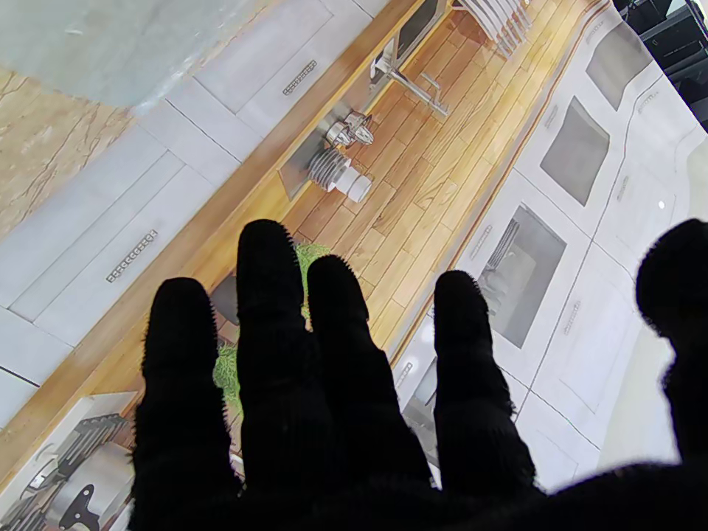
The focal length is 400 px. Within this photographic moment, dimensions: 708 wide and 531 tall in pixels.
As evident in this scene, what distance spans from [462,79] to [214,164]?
0.450 metres

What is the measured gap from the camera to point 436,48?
699mm

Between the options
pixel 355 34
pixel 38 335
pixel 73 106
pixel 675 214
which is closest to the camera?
pixel 73 106

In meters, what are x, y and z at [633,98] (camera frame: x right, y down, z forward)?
(0.616, -0.369, 0.854)

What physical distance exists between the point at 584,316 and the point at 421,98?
1.519 feet

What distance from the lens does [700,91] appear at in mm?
2811

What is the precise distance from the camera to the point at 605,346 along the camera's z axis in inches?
26.73

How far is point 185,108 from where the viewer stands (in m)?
0.540

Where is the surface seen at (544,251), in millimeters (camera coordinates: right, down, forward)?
(328, -25, 675)

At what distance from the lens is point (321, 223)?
58.4 centimetres

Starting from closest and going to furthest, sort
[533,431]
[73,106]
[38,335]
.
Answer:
[73,106]
[38,335]
[533,431]

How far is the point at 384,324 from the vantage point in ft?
1.896

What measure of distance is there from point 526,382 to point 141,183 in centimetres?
61.0

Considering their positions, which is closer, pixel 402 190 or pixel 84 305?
pixel 84 305

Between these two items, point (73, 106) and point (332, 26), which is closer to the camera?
point (73, 106)

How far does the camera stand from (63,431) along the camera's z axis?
459 mm

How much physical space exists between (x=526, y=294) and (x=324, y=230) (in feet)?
1.129

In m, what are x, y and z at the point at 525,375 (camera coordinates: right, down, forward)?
(0.267, 0.170, 0.613)

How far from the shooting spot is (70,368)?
0.468m

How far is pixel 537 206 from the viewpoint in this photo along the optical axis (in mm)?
691

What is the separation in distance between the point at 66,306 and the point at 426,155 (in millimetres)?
529

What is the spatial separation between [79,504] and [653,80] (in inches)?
50.86

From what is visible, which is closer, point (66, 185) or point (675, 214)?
point (66, 185)
